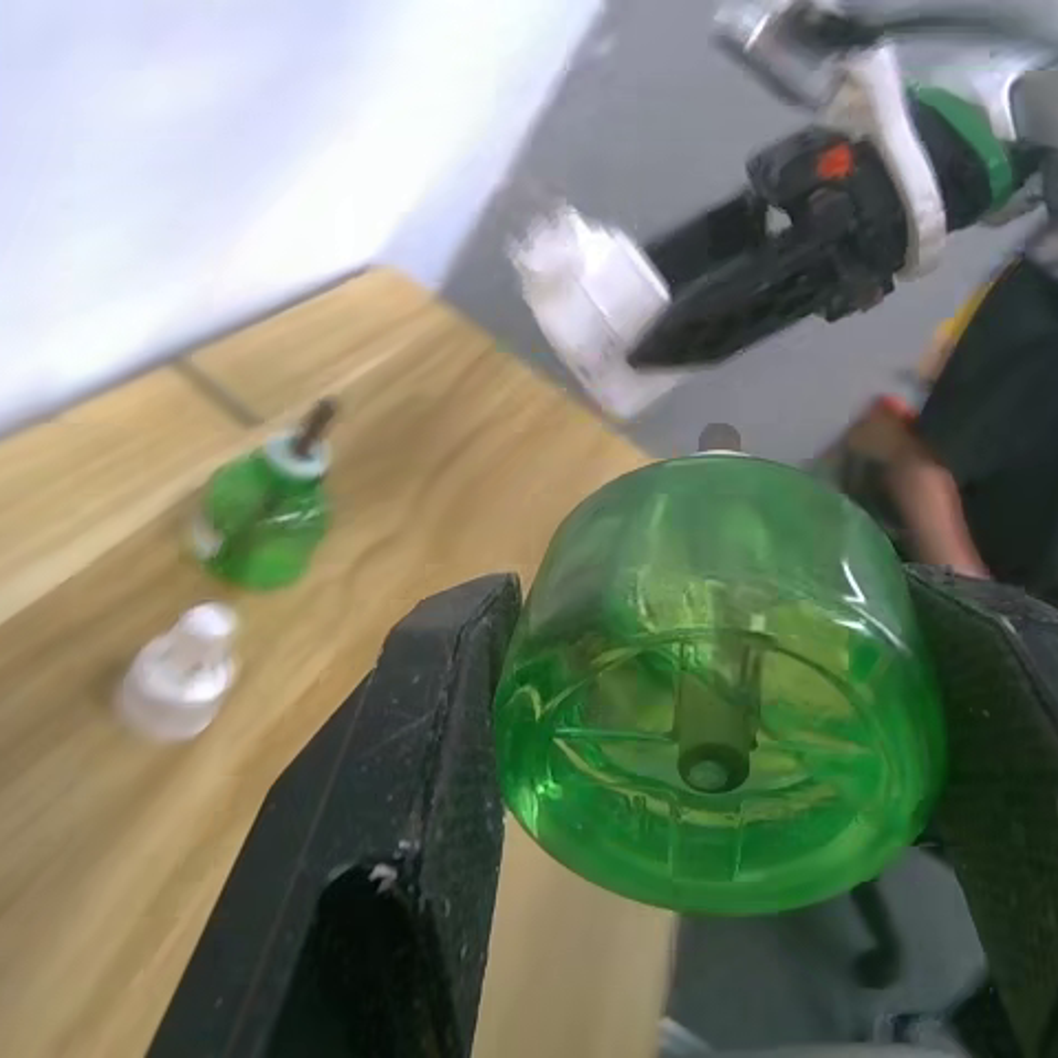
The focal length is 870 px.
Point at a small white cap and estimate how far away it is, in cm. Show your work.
Position in the image: (179, 682)
Endpoints: (150, 737), (216, 605)
Size in the image = sqrt((216 - 150)^2 + (737 - 605)^2) = 148 px
Physical size: about 4.1 cm
Distance = focal length * physical size / size in the image = 870 * 4.1 / 148 = 24.1 cm
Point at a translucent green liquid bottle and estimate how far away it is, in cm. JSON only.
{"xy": [721, 737], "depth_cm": 8.0}
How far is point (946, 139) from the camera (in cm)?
27.0
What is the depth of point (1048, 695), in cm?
6.7
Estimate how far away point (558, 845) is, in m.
0.091
